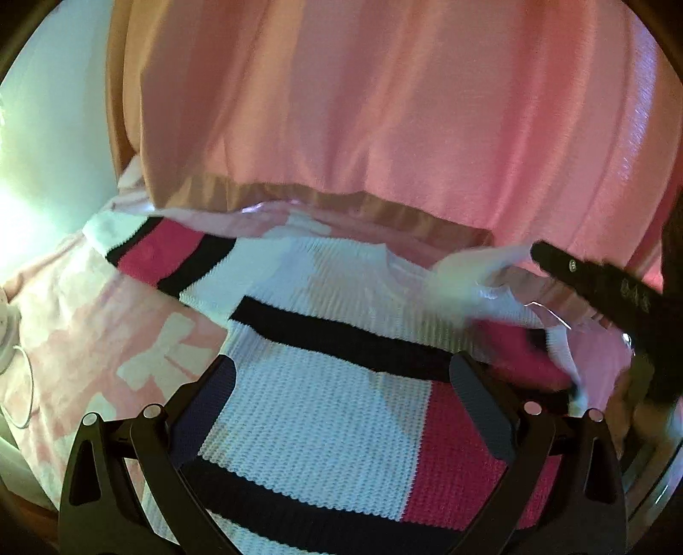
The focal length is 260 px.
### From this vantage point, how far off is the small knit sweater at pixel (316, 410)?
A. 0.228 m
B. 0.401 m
A

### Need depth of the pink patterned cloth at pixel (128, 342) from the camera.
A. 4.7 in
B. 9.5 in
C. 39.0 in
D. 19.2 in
B

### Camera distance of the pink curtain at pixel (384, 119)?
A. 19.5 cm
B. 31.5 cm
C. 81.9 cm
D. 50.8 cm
B

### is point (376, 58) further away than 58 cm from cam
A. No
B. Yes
A

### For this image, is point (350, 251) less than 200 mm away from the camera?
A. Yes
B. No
B

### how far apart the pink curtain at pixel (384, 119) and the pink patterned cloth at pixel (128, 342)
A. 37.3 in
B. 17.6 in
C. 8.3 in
B

